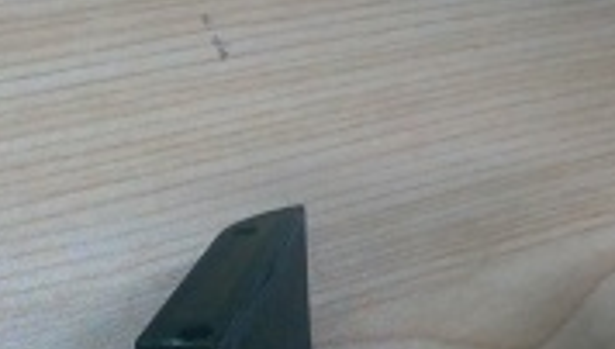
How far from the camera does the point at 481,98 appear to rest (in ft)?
0.448

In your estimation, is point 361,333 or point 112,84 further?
point 112,84

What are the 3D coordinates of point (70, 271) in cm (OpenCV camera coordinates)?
(-3.4, 1.4, 11.5)

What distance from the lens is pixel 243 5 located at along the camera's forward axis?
14.7 cm

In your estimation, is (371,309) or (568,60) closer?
(371,309)

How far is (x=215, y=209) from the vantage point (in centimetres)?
12.2

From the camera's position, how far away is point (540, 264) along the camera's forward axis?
11.7 centimetres

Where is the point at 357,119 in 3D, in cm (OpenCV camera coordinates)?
(0.9, -1.0, 13.3)

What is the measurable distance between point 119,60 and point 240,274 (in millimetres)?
71

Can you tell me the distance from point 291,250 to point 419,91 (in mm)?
59

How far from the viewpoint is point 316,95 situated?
136 millimetres

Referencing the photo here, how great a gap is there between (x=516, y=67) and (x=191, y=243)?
0.069 m

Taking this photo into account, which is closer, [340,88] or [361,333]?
[361,333]

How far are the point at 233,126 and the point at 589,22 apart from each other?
0.075 metres

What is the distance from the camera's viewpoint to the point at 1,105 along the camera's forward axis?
13.2 cm

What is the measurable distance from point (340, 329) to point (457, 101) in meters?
0.049

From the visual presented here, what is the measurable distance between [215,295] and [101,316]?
4.1 centimetres

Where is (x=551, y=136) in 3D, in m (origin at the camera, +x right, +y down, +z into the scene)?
(0.044, -0.007, 0.132)

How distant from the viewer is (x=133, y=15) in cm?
14.5

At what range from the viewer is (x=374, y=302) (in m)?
0.113

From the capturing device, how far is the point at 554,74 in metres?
0.140
